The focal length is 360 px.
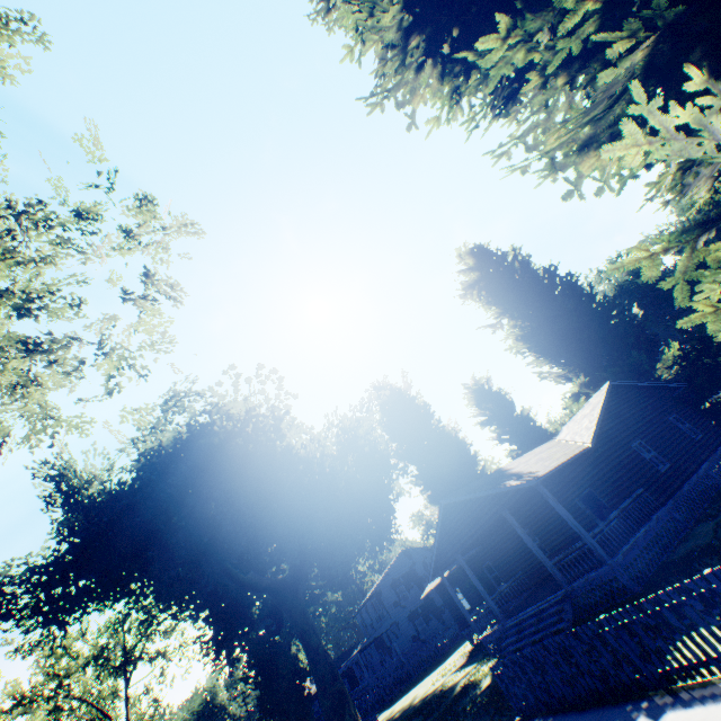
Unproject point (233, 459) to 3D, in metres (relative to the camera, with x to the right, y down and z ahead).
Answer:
(-9.14, 7.11, 26.00)

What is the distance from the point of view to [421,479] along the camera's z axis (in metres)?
29.2

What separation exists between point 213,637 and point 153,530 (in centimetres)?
1586

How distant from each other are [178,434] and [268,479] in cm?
913

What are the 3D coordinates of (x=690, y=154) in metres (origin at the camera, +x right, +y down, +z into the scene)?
(3.19, -1.99, 3.49)

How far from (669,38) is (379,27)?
192 inches

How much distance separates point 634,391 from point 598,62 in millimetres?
22482

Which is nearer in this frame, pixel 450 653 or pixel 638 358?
pixel 638 358

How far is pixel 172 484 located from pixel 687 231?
3191 cm

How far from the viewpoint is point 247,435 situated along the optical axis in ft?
97.3

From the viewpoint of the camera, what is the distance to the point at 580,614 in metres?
14.0

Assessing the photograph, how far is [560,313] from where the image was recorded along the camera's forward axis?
94.0 feet

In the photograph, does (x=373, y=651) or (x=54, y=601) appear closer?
(x=54, y=601)

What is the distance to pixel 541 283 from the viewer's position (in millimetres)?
30328

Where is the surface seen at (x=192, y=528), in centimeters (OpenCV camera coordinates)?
(-1148, 1148, 2458)

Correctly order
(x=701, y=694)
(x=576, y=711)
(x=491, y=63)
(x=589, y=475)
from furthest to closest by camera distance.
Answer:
(x=589, y=475)
(x=576, y=711)
(x=701, y=694)
(x=491, y=63)

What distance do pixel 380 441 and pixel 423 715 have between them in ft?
52.4

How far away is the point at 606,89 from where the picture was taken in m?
4.33

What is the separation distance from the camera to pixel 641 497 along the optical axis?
1595 cm

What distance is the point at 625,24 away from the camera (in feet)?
12.6

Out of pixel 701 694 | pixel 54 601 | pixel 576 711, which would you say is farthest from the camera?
pixel 54 601

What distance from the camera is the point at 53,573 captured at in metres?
26.3

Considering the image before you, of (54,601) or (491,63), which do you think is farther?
(54,601)
